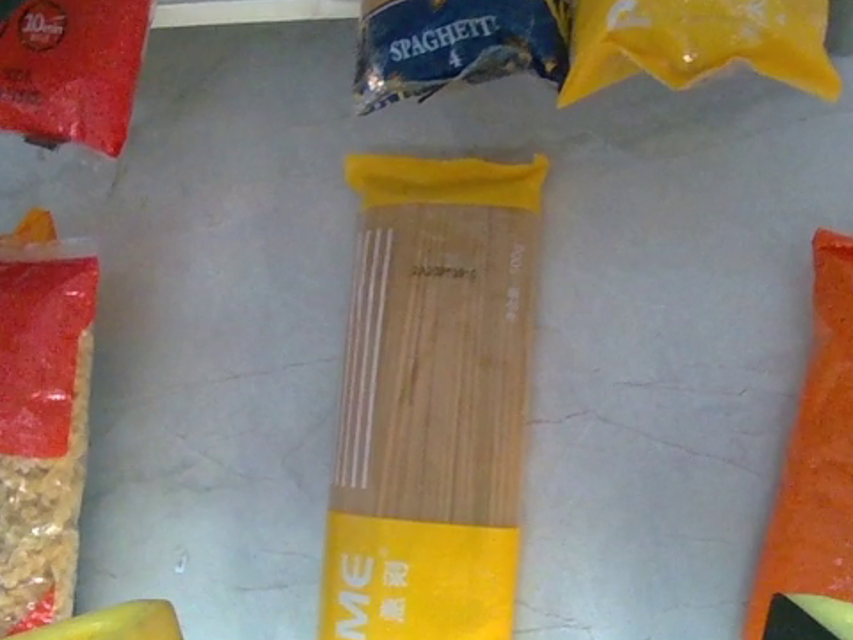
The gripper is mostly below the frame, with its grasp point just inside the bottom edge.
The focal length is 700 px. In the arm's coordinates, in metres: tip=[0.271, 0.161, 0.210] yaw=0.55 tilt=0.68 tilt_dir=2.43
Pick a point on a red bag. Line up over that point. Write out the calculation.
Red bag: at (52, 75)
Spot straight below the gripper: (590, 545)
Error right in the image ≈ -0.190 m
Error up in the image ≈ 0.182 m
Image right, in the arm's axes = (cos(yaw), sin(yaw)) = (cos(0.55), sin(0.55)) = (0.853, 0.523)
Image up, in the arm's axes = (-sin(yaw), cos(yaw)) = (-0.523, 0.853)
Move = error right * image right + error up * image up = -0.190 * (0.853, 0.523) + 0.182 * (-0.523, 0.853) = (-0.257, 0.056) m
New position = tip + move = (0.271, 0.161) + (-0.257, 0.056) = (0.014, 0.217) m
Length of the move = sqrt((-0.257)^2 + 0.056^2) = 0.263 m
Lined up before the move (within 0.02 m)? 0.263 >= 0.02, so no
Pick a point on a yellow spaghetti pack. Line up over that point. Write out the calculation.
Yellow spaghetti pack: at (423, 536)
Spot straight below the gripper: (590, 545)
Error right in the image ≈ -0.062 m
Error up in the image ≈ 0.005 m
Image right, in the arm's axes = (cos(yaw), sin(yaw)) = (cos(0.55), sin(0.55)) = (0.853, 0.523)
Image up, in the arm's axes = (-sin(yaw), cos(yaw)) = (-0.523, 0.853)
Move = error right * image right + error up * image up = -0.062 * (0.853, 0.523) + 0.005 * (-0.523, 0.853) = (-0.056, -0.028) m
New position = tip + move = (0.271, 0.161) + (-0.056, -0.028) = (0.215, 0.133) m
Length of the move = sqrt((-0.056)^2 + (-0.028)^2) = 0.063 m
Lined up before the move (within 0.02 m)? 0.063 >= 0.02, so no
